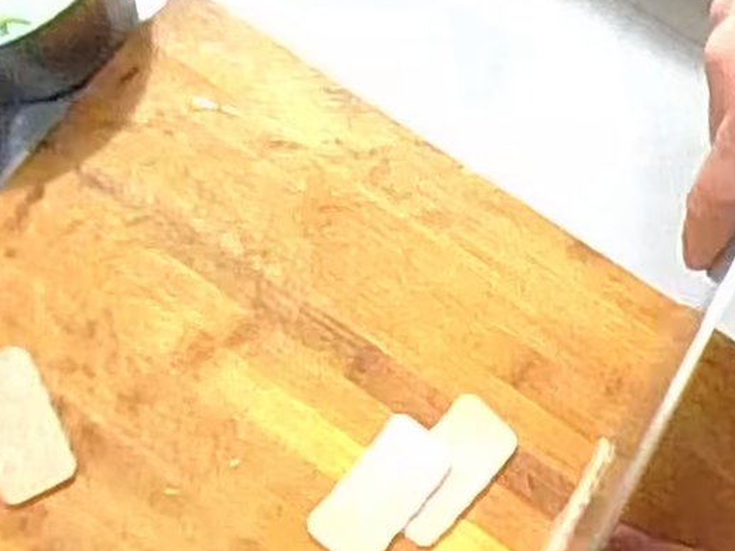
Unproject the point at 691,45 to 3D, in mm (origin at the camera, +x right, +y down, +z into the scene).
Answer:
(482, -341, 1540)

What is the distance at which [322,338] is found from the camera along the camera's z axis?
46.7 centimetres

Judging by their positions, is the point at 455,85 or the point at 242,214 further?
the point at 455,85

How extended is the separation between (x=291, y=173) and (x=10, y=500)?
0.599 ft

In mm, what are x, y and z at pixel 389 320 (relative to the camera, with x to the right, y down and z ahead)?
(10, 20, 470)

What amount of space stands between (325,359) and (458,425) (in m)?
0.064

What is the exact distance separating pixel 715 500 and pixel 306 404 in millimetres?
181

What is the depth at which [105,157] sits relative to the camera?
0.489m

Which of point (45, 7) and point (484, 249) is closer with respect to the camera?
point (484, 249)

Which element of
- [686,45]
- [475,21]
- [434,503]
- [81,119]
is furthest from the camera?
[475,21]

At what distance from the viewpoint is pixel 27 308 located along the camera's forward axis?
47.1cm

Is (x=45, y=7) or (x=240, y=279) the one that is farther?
(x=45, y=7)

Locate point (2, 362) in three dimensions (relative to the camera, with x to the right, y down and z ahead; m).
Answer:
(-0.156, 0.037, 0.465)

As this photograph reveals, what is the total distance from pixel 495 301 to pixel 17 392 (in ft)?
0.684

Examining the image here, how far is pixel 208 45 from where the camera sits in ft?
1.639

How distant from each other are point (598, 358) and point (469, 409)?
0.202ft

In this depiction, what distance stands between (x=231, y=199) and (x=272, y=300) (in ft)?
0.166

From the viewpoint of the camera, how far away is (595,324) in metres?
0.466

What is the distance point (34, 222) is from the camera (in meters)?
0.479

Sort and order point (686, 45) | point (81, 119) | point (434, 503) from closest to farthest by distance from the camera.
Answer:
1. point (434, 503)
2. point (81, 119)
3. point (686, 45)

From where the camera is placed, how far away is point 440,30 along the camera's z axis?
1784 millimetres

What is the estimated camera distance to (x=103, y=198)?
48.3cm

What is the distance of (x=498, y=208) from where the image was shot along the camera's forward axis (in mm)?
479
